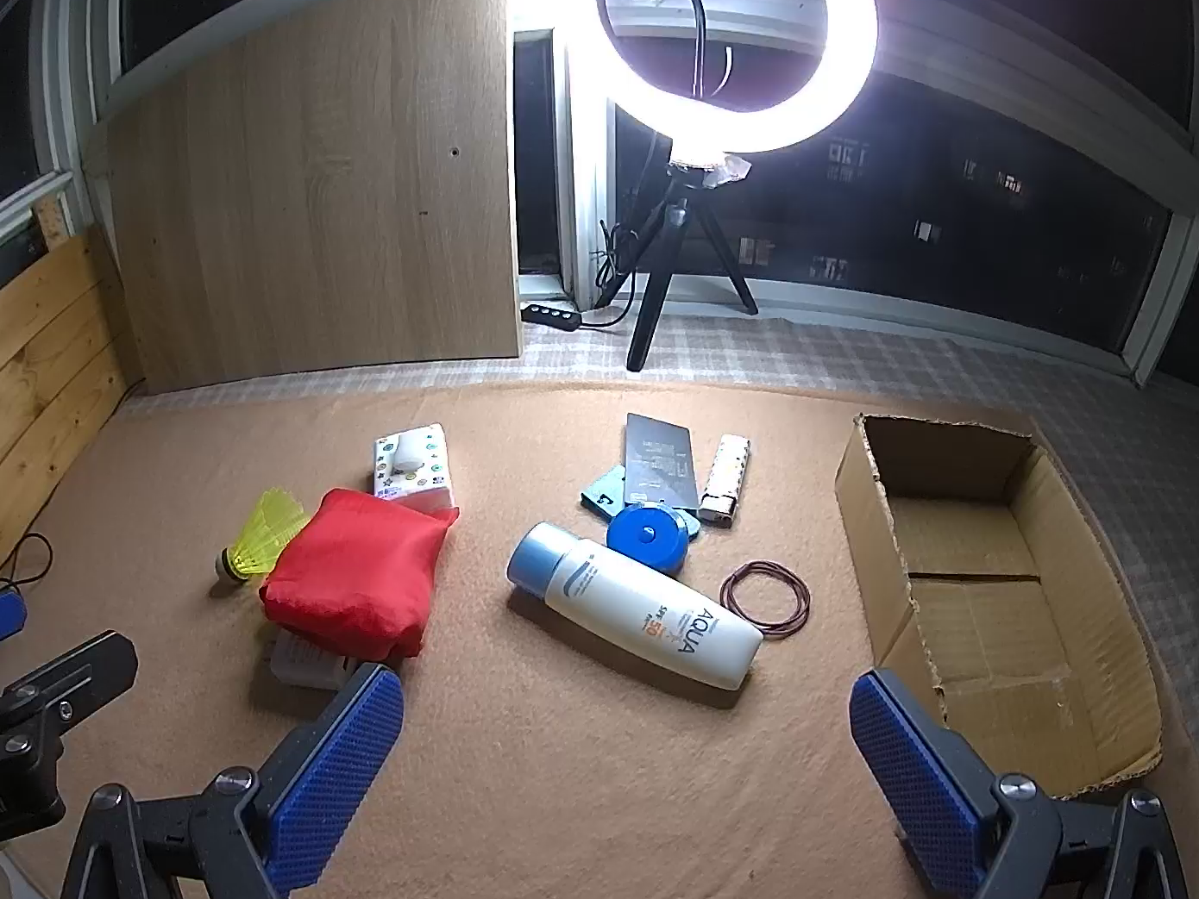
### Does moving the yellow shuttlecock to the image centre require increasing its x-coordinate?
yes

### Which one, the bottle at column 609, row 593 or the yellow shuttlecock, is not the leftmost of the two?
the bottle

### Which side edge, left or right, could the cardboard box at column 997, row 604 reach with the shorter sideways trip?
right

